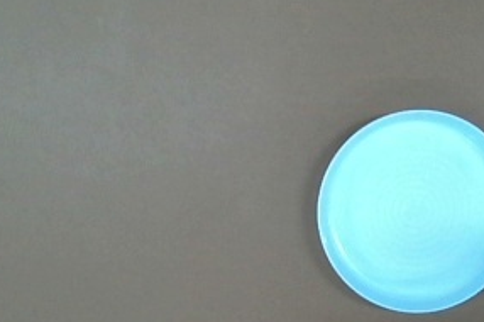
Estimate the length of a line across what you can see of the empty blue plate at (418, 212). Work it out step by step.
Real size ≈ 18.6 cm
Opposite edges: (418, 111), (418, 312)
Apparent size = 312 − 111 = 201 px
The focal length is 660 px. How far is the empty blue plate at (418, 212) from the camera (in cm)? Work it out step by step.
Depth = focal length × real size / apparent size = 660 × 18.6 / 201 = 61.1 cm
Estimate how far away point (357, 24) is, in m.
0.601
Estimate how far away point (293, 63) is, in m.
0.602
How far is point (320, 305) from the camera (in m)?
0.626
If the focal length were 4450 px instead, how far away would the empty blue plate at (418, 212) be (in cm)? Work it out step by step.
Depth = focal length × real size / apparent size = 4450 × 18.6 / 201 = 411.8 cm
